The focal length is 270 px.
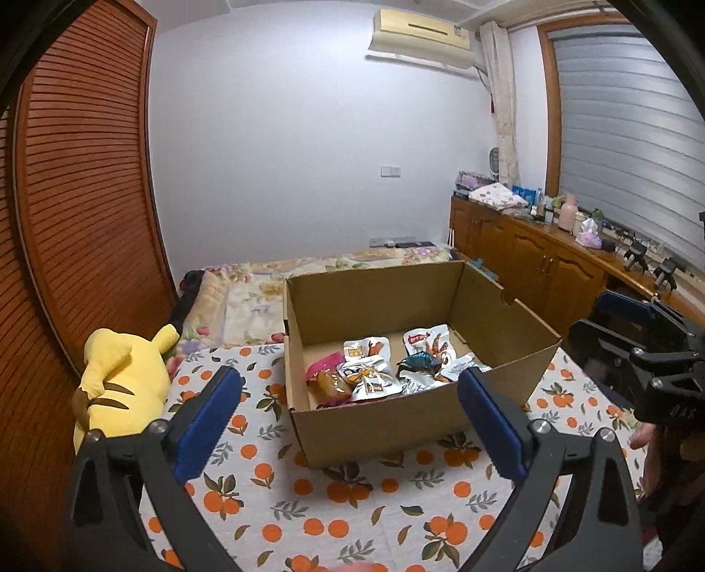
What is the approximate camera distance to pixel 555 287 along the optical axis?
1.20 m

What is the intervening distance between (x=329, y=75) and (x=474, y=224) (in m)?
1.59

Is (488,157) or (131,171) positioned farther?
(488,157)

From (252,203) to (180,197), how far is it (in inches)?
23.43

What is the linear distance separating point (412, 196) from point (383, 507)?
2.22 m

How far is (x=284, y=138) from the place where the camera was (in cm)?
168.7

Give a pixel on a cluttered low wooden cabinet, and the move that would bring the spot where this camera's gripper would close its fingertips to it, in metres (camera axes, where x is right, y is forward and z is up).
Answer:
(529, 255), offset (1.103, 1.258, 0.257)

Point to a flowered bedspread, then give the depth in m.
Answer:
(265, 299), 1.100 m

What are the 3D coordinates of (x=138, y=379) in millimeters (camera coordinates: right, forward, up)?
(-458, 431, -189)

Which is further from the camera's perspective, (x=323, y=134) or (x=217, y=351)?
(x=323, y=134)

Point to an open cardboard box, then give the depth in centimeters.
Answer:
(375,423), 21.0 centimeters

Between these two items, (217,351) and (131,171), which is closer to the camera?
(217,351)

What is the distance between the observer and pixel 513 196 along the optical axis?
1.61 m

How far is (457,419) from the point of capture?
0.823 ft

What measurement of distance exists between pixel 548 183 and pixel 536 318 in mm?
1856

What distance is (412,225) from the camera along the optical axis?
7.372ft

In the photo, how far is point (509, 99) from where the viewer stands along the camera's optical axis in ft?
4.64

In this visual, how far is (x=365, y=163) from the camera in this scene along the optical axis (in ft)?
6.26

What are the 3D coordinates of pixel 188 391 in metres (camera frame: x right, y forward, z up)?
(-0.240, 0.331, -0.149)

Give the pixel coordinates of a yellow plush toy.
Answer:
(119, 374)

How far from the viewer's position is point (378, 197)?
6.787ft

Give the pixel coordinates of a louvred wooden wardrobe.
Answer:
[88,176]
